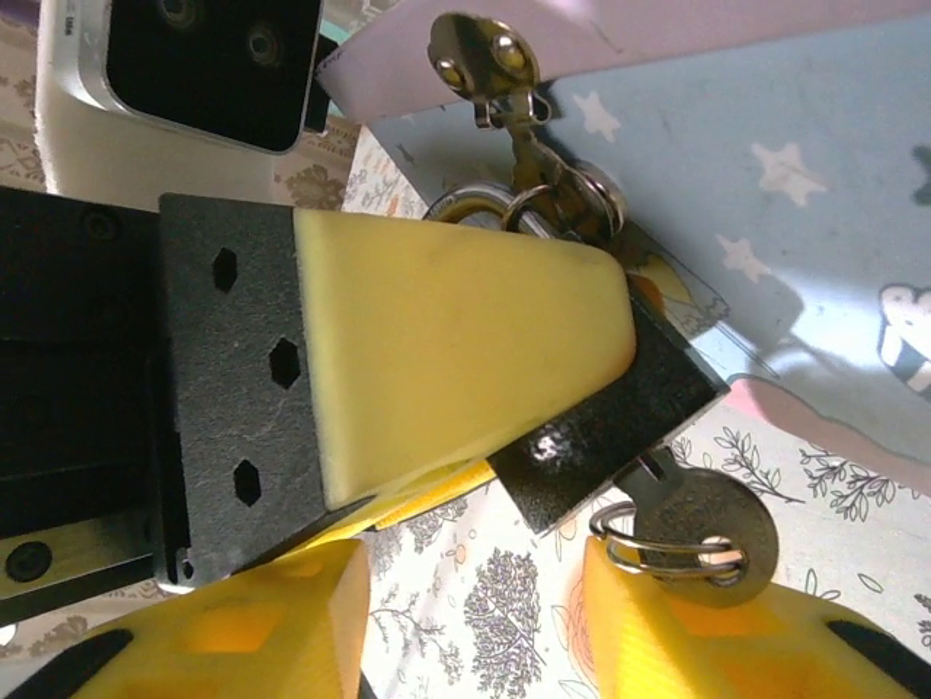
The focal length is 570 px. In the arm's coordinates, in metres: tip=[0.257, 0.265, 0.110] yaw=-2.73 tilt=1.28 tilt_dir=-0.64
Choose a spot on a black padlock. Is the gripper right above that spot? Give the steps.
Black padlock: at (610, 425)
Where the gripper would land: (476, 565)
Offset right in the image ~ 0.036 m
Offset up in the image ~ 0.010 m
Image right, in the arm's axes = (cos(yaw), sin(yaw)) = (cos(-2.73), sin(-2.73)) = (-0.916, -0.400)
Image up, in the arm's axes = (-sin(yaw), cos(yaw)) = (0.400, -0.916)
Move = offset right * image right + offset up * image up = 0.036 * (-0.916, -0.400) + 0.010 * (0.400, -0.916) = (-0.029, -0.024) m
Goal = tip + move = (0.257, 0.265) + (-0.029, -0.024) = (0.228, 0.241) m
Length of the move = sqrt((-0.029)**2 + (-0.024)**2) = 0.038 m
Lined up (within 0.02 m)? 0.038 >= 0.02, so no
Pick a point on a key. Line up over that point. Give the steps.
Key: at (698, 532)
Where the gripper would land: (476, 565)
Offset right in the image ~ 0.037 m
Offset up in the image ~ -0.002 m
Image right, in the arm's axes = (cos(yaw), sin(yaw)) = (cos(-2.73), sin(-2.73)) = (-0.916, -0.400)
Image up, in the arm's axes = (-sin(yaw), cos(yaw)) = (0.400, -0.916)
Move = offset right * image right + offset up * image up = 0.037 * (-0.916, -0.400) + (-0.002) * (0.400, -0.916) = (-0.035, -0.013) m
Goal = tip + move = (0.257, 0.265) + (-0.035, -0.013) = (0.222, 0.252) m
Length of the move = sqrt((-0.035)**2 + (-0.013)**2) = 0.037 m
Lined up before moving (within 0.02 m)? 0.037 >= 0.02, so no
